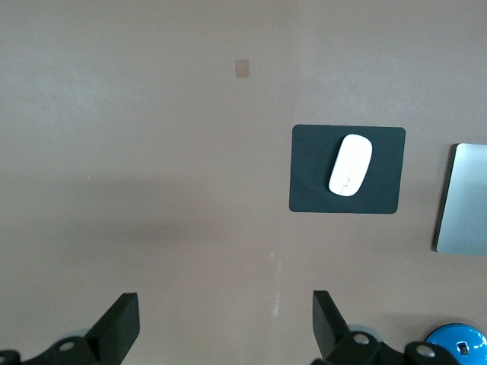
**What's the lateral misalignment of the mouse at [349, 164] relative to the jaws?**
right 19.3cm

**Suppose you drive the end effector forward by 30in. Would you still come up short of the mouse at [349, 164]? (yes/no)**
no

